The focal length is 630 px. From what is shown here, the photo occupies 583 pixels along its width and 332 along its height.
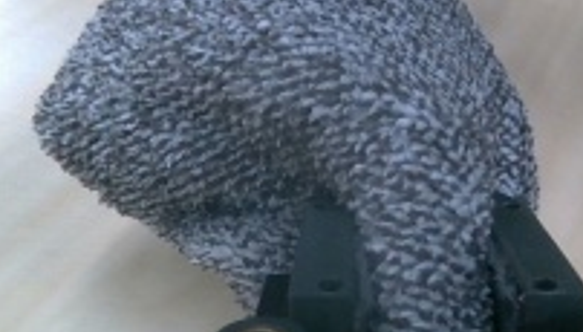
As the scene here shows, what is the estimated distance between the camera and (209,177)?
0.10 m

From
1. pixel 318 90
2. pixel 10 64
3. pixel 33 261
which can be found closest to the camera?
pixel 318 90

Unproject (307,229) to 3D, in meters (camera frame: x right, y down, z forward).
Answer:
(0.002, 0.009, 0.088)

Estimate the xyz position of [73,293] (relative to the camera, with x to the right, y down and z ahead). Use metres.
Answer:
(-0.055, 0.033, 0.164)

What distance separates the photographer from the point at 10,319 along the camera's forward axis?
159 millimetres

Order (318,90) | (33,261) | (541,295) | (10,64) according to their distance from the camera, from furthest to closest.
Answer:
(10,64)
(33,261)
(318,90)
(541,295)

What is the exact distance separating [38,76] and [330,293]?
16.0cm

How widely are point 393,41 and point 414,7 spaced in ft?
0.04

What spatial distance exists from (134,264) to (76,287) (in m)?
0.01

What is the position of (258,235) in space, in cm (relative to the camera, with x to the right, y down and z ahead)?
(-0.5, 1.2, 10.5)

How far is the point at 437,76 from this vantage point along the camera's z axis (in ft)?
0.31

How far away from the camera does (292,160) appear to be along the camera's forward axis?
9.6cm

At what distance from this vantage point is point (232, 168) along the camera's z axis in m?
0.10

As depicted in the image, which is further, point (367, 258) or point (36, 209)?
point (36, 209)

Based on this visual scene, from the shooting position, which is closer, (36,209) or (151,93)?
(151,93)

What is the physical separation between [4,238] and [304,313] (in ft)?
0.41

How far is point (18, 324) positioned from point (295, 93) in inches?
4.25

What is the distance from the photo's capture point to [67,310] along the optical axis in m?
0.16

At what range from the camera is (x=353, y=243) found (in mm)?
84

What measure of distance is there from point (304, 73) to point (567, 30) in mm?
181

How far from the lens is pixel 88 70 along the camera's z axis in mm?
106

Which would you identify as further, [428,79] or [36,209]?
[36,209]

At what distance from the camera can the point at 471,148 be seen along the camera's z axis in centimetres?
9.2
